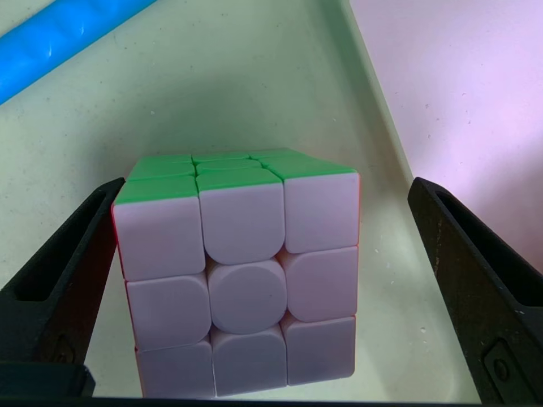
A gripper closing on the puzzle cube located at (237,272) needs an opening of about 2 centimetres.
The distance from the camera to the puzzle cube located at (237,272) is 9 centimetres.
